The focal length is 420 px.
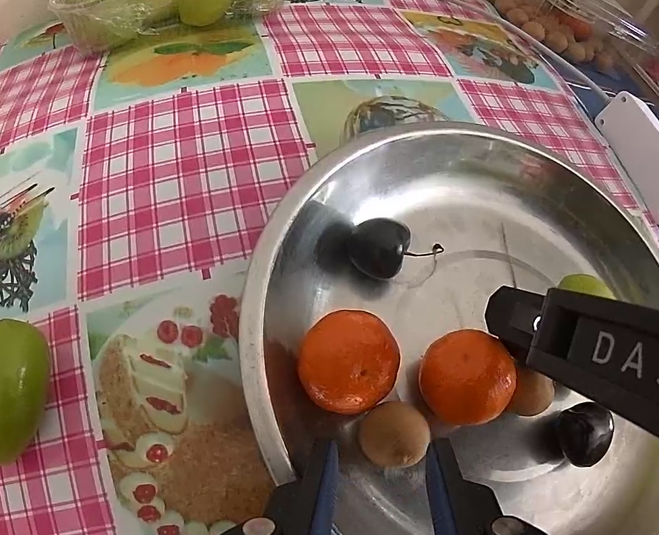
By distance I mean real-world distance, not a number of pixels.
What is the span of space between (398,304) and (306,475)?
0.10 meters

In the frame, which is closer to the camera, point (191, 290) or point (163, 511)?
point (163, 511)

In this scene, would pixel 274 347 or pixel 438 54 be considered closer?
pixel 274 347

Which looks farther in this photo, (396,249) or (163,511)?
(396,249)

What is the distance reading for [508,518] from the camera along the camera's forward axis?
68mm

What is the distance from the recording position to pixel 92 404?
14.1 centimetres

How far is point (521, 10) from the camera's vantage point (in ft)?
1.18

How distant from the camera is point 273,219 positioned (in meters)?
0.15

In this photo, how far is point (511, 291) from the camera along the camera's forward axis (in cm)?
14.1

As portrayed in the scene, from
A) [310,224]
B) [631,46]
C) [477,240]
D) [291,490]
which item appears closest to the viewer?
[291,490]

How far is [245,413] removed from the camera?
0.487 feet

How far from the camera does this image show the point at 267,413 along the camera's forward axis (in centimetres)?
11.9

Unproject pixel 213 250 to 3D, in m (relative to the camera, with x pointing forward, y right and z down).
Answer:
(0.180, -0.052, -0.009)

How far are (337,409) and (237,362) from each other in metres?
0.05

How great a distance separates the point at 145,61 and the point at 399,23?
206 mm

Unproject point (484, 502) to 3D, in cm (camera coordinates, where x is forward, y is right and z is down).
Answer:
(7.8, 3.5, 5.3)

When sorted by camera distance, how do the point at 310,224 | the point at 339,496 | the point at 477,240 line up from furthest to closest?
1. the point at 477,240
2. the point at 310,224
3. the point at 339,496

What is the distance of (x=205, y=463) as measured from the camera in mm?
137

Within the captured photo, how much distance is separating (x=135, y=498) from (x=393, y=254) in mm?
142

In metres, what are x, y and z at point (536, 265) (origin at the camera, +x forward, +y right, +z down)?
(0.203, 0.110, -0.004)

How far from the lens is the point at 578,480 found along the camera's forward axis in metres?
0.15

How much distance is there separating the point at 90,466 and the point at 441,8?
449 millimetres
